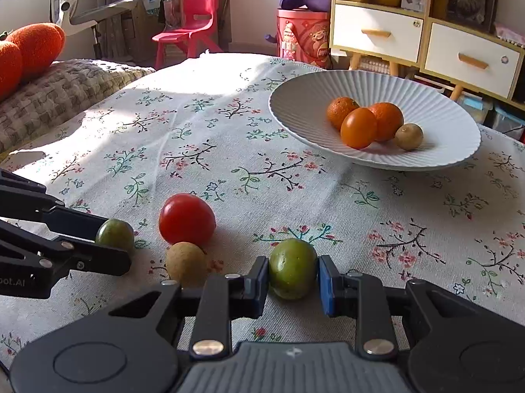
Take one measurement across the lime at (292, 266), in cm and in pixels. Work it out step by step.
True size ≈ 3.0 cm
Edges: (292, 238), (292, 299)
Apparent size = 299 - 238 = 61 px
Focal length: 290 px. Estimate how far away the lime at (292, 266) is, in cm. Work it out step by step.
Distance from the camera = focal length × true size / apparent size = 290 × 3.0 / 61 = 14.3 cm
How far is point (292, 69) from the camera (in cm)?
42.1
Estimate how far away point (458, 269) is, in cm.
17.0
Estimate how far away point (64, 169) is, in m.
0.241
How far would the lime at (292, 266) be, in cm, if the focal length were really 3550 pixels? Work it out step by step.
Distance from the camera = focal length × true size / apparent size = 3550 × 3.0 / 61 = 174.6 cm
